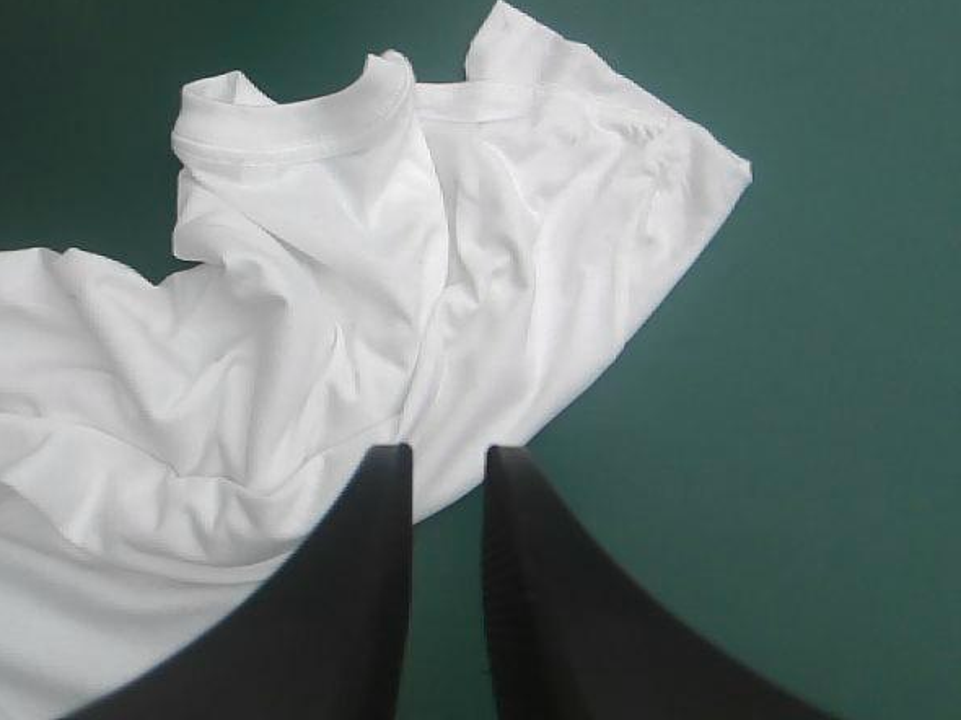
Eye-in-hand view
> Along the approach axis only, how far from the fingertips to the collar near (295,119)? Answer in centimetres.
26.8cm.
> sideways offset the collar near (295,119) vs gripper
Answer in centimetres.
Left 6.7cm.
